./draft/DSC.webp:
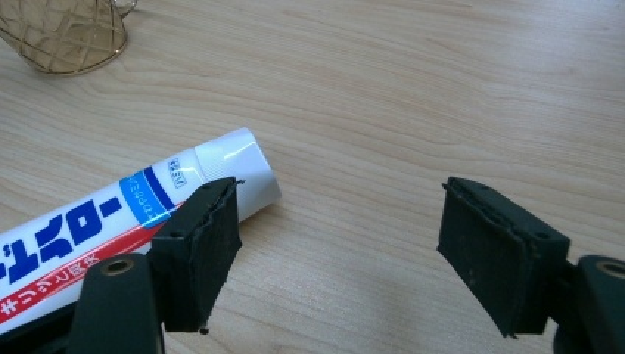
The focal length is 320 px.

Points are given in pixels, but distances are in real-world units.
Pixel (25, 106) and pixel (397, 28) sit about 10.3 inches from each other.
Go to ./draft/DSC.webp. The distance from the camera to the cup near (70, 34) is 8.2 inches.
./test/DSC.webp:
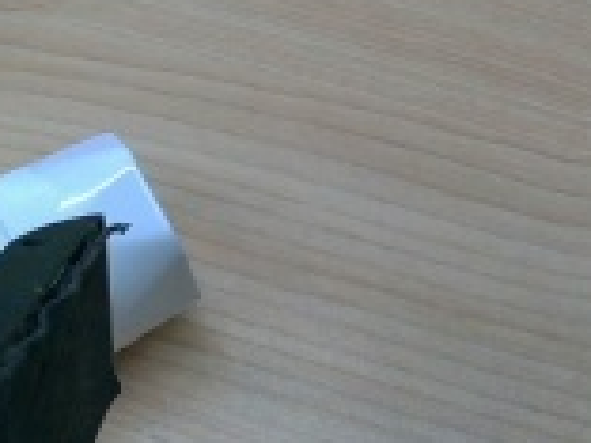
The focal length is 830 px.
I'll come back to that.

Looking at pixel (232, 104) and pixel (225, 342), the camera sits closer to pixel (225, 342).
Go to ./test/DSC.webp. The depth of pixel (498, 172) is 7.5 inches.
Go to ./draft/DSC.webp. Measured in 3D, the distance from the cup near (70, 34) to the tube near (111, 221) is 6.4 inches.
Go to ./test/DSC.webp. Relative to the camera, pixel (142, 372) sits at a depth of 6.4 inches.
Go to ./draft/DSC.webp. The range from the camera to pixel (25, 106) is 8.1 inches.
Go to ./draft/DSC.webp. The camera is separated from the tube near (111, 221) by 4.7 inches.
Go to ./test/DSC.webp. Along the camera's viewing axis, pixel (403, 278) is 6.8 inches out.
